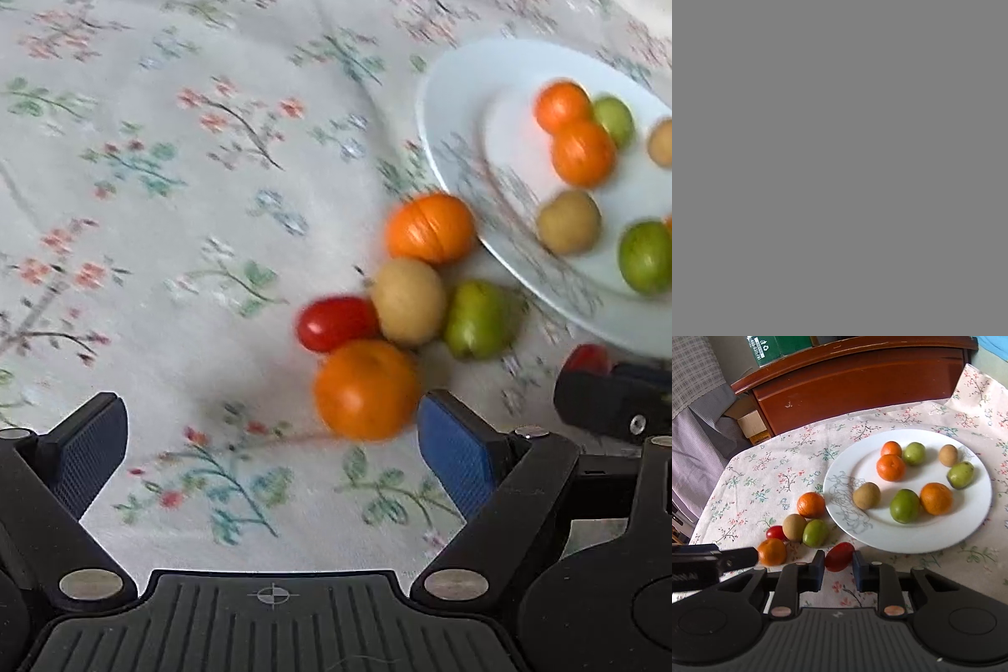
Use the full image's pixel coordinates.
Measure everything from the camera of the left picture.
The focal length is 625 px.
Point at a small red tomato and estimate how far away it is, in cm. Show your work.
Location: (337, 321)
Opposite edges: (295, 334), (374, 312)
Apparent size = sqrt((374 - 295)^2 + (334 - 312)^2) = 82 px
Actual size: about 2.8 cm
Distance from the camera = focal length * actual size / apparent size = 625 * 2.8 / 82 = 21.3 cm
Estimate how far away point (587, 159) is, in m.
0.26
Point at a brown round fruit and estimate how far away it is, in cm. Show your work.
Location: (408, 301)
Opposite edges: (371, 292), (445, 313)
Apparent size = sqrt((445 - 371)^2 + (313 - 292)^2) = 77 px
Actual size: about 2.7 cm
Distance from the camera = focal length * actual size / apparent size = 625 * 2.7 / 77 = 21.9 cm
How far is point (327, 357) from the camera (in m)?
0.19
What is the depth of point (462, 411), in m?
0.13
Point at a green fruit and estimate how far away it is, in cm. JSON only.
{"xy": [481, 317], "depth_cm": 20.8}
